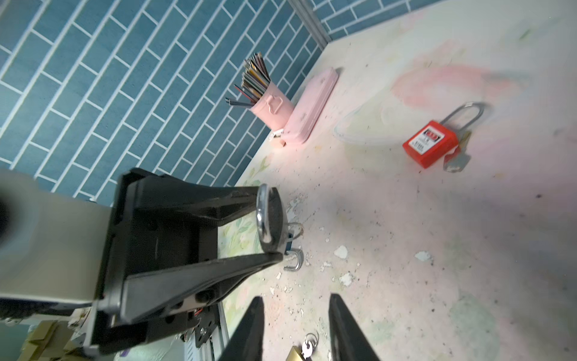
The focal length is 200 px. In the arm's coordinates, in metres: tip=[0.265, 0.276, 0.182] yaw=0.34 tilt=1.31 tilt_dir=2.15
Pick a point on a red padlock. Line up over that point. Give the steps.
Red padlock: at (435, 139)
Going straight down, the gripper lands at: (417, 345)
Error right in the picture ≈ 0.103 m
Error up in the picture ≈ 0.178 m
Picture right, in the arm's axes = (cos(yaw), sin(yaw)) = (cos(0.34), sin(0.34)) = (0.943, 0.333)
Picture up, in the arm's axes = (-sin(yaw), cos(yaw)) = (-0.333, 0.943)
Move = error right × picture right + error up × picture up = 0.103 × (0.943, 0.333) + 0.178 × (-0.333, 0.943) = (0.038, 0.202) m
Target = tip + move = (0.265, 0.276) + (0.038, 0.202) = (0.303, 0.478) m
Distance to move = √(0.038² + 0.202²) = 0.206 m
Lined up before the move (within 0.02 m)? 0.206 ≥ 0.02, so no
